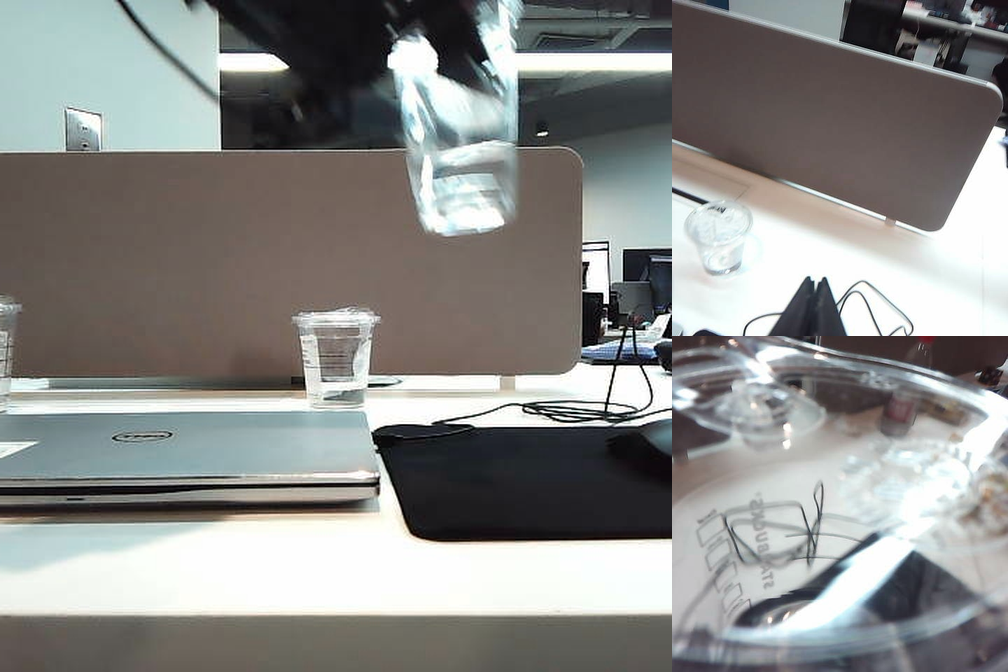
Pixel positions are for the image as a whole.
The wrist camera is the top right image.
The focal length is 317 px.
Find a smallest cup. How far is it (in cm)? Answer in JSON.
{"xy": [719, 237], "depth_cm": 46.4}
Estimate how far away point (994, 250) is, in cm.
68.5
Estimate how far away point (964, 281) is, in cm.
60.5
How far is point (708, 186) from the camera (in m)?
0.694
